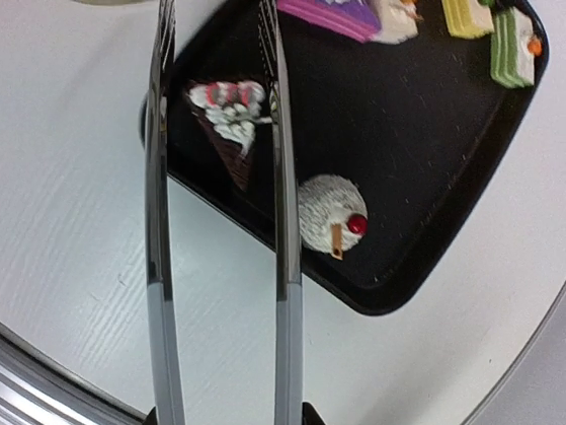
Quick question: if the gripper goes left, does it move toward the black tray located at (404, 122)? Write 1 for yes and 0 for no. 0
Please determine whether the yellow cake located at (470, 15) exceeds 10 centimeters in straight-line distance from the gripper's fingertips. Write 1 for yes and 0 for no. 1
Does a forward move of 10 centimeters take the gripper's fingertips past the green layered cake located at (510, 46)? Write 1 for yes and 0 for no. 0
